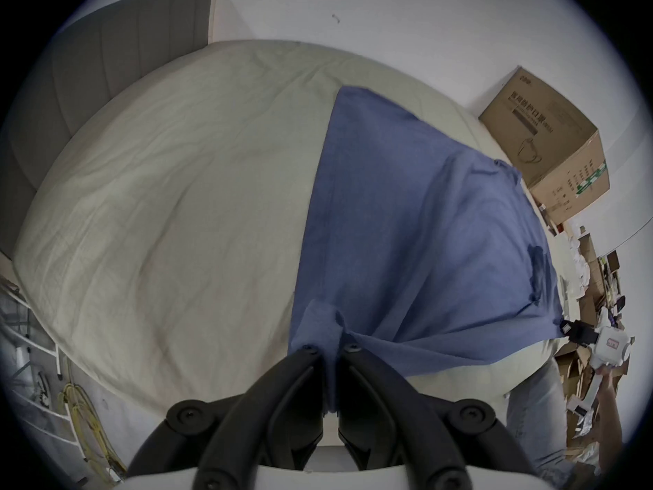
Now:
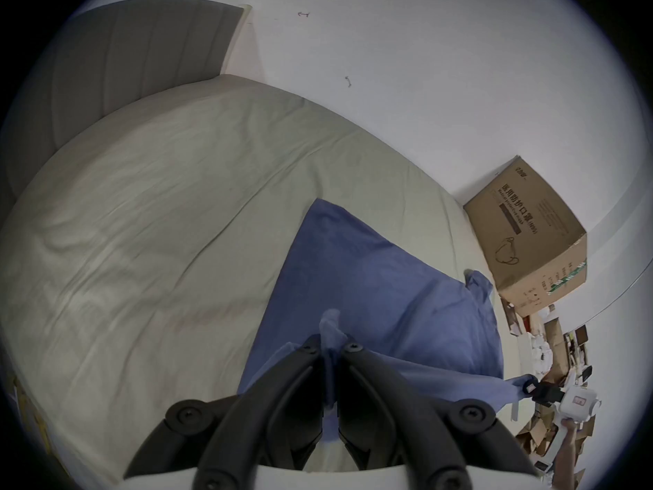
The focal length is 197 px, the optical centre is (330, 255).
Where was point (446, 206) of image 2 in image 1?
[461, 113]
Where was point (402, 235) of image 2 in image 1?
[424, 118]
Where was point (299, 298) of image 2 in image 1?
[350, 138]
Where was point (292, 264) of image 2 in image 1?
[336, 120]
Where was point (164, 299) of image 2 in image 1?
[222, 150]
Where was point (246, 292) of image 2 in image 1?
[301, 136]
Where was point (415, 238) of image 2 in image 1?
[437, 122]
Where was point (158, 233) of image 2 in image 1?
[208, 119]
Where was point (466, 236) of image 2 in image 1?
[486, 137]
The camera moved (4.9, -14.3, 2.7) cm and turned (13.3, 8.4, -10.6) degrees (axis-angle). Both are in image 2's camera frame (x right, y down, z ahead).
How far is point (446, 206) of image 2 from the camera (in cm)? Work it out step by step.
In image 1: (461, 113)
Lens distortion: too large to triangulate
Estimated depth ≈ 76.2 cm
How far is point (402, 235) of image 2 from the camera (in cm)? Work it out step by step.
In image 1: (424, 118)
Lens distortion: too large to triangulate
Estimated depth ≈ 42.1 cm
